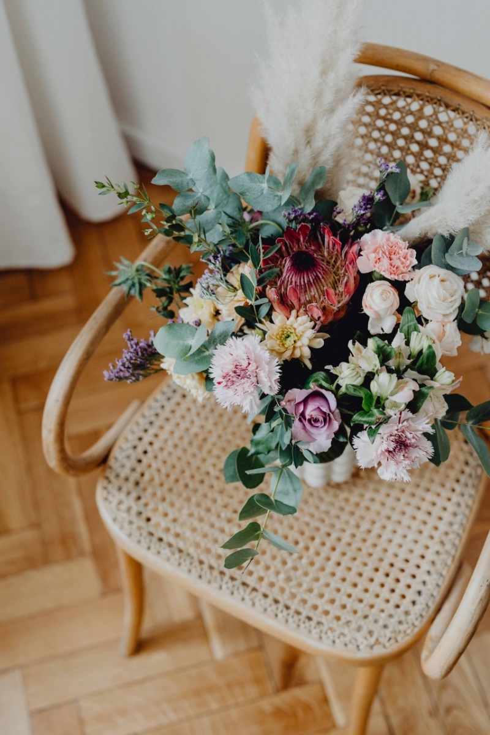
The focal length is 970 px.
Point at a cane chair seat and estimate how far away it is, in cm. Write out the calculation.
Position in the image: (330, 533)
Endpoints: (103, 474), (450, 580)
Apparent size = sqrt((450 - 103)**2 + (580 - 474)**2) = 363 px
Actual size ~ 40.5 cm
Distance = focal length * actual size / apparent size = 970 * 40.5 / 363 = 108.2 cm
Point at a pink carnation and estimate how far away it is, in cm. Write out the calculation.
Position in the image: (396, 446)
Endpoints: (358, 463), (433, 430)
Apparent size = sqrt((433 - 358)**2 + (463 - 430)**2) = 82 px
Actual size ~ 7.0 cm
Distance = focal length * actual size / apparent size = 970 * 7.0 / 82 = 82.8 cm
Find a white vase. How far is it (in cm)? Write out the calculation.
Position in the image: (328, 470)
Endpoints: (301, 478), (354, 460)
Apparent size = sqrt((354 - 301)**2 + (478 - 460)**2) = 56 px
Actual size ~ 6.4 cm
Distance = focal length * actual size / apparent size = 970 * 6.4 / 56 = 110.9 cm
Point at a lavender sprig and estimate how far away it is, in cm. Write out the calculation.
Position in the image: (135, 361)
Endpoints: (108, 380), (154, 337)
Apparent size = sqrt((154 - 108)**2 + (380 - 337)**2) = 63 px
Actual size ~ 6.2 cm
Distance = focal length * actual size / apparent size = 970 * 6.2 / 63 = 95.5 cm
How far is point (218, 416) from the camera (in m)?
1.180
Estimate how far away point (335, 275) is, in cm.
86.1
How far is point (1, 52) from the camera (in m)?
1.425
